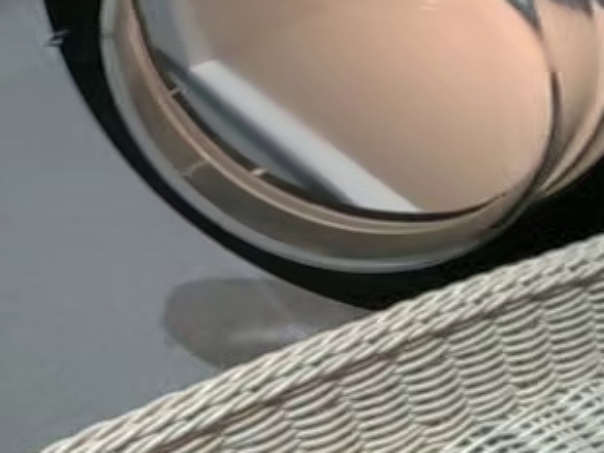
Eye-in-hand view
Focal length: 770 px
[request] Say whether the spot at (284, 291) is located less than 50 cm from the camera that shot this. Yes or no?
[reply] No
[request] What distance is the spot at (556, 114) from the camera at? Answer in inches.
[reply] 14.6
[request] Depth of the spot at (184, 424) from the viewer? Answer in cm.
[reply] 28.9
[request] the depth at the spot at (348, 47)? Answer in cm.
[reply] 39.2
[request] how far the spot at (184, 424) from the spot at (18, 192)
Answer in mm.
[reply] 939
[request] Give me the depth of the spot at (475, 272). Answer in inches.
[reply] 17.1
